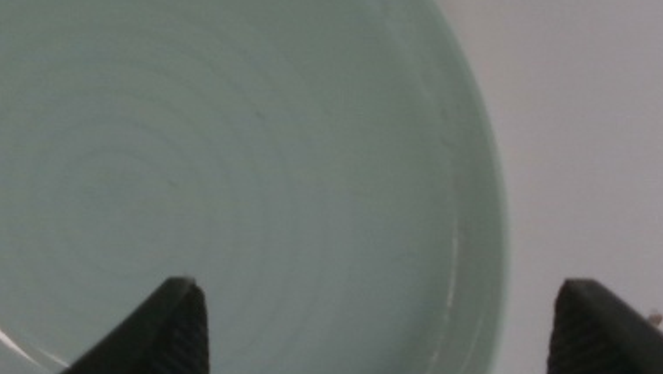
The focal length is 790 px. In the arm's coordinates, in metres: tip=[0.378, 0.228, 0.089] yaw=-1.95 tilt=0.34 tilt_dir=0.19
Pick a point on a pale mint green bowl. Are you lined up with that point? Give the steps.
Pale mint green bowl: at (127, 88)
Going straight down, the gripper lands at: (411, 254)
Offset right in the image ≈ -0.064 m
Offset up in the image ≈ 0.038 m
Image right, in the arm's axes = (cos(yaw), sin(yaw)) = (cos(-1.95), sin(-1.95)) = (-0.370, -0.929)
Image up, in the arm's axes = (-sin(yaw), cos(yaw)) = (0.929, -0.370)
Move = offset right · image right + offset up · image up = -0.064 · (-0.370, -0.929) + 0.038 · (0.929, -0.370) = (0.059, 0.045) m
Target = tip + move = (0.378, 0.228) + (0.059, 0.045) = (0.437, 0.273) m
Length of the move = √(0.059² + 0.045²) = 0.074 m
Lined up (within 0.02 m)? 0.074 ≥ 0.02, so no
